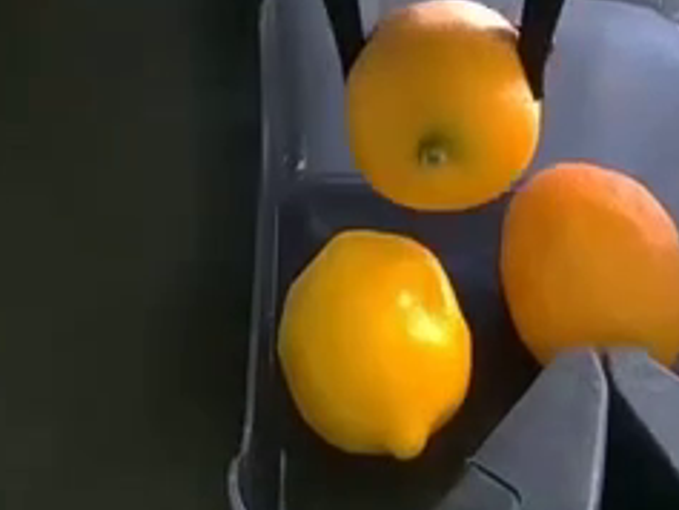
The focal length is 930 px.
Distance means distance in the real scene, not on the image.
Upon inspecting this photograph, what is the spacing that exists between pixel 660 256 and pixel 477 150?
63 mm

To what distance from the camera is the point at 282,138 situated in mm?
323

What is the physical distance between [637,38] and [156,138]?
0.177 metres

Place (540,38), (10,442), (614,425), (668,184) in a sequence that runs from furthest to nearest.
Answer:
(668,184), (10,442), (540,38), (614,425)

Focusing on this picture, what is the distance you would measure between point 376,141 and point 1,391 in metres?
0.127

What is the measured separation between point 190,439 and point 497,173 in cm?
11.5

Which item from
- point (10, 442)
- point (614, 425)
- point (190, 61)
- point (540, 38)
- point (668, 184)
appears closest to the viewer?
point (614, 425)

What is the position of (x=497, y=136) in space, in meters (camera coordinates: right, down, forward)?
(0.043, -0.032, 0.250)

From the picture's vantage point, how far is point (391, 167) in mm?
257

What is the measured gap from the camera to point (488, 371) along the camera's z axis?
0.293 metres

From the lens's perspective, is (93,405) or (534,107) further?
(93,405)

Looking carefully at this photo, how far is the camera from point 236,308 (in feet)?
1.014

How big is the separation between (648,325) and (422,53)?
9.9cm

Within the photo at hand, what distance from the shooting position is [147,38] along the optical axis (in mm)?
397

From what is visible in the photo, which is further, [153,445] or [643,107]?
[643,107]

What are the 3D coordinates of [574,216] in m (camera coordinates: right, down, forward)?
(0.069, -0.011, 0.264)

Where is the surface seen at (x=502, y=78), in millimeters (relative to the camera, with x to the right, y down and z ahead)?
(45, -48, 249)

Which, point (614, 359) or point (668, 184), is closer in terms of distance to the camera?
point (614, 359)

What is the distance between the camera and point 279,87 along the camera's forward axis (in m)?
0.310

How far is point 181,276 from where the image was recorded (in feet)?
1.037

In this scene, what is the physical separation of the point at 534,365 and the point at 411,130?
92 mm

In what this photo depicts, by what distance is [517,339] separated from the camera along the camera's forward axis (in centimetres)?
30.1

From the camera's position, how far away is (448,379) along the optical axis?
245 mm
